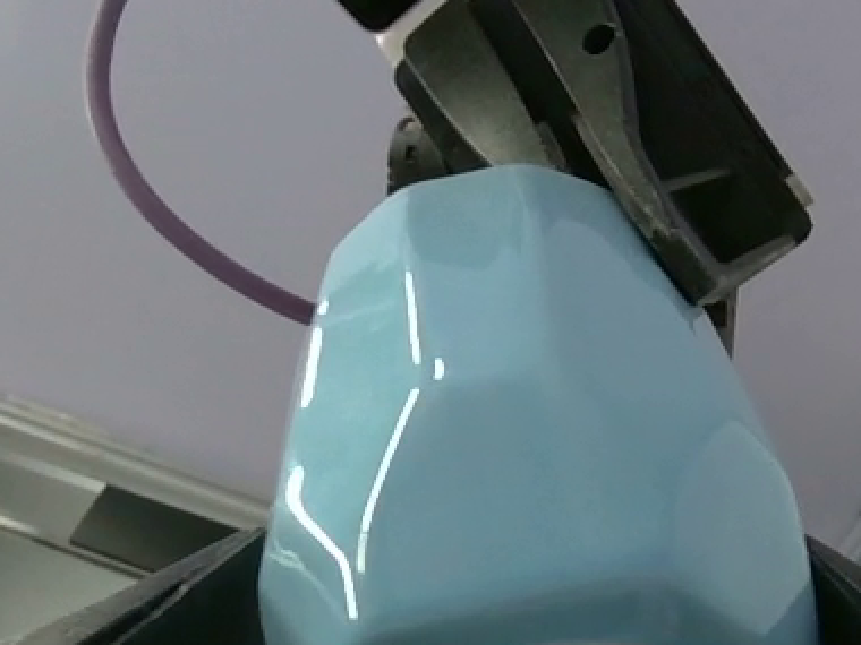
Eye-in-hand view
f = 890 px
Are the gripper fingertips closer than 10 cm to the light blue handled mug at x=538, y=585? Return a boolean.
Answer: True
